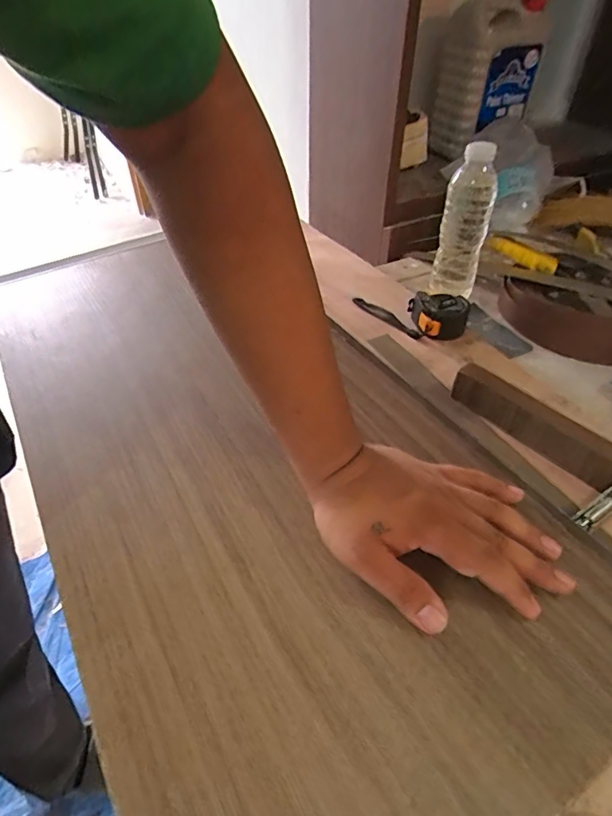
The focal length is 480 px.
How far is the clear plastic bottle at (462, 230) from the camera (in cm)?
58.3
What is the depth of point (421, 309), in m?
0.556
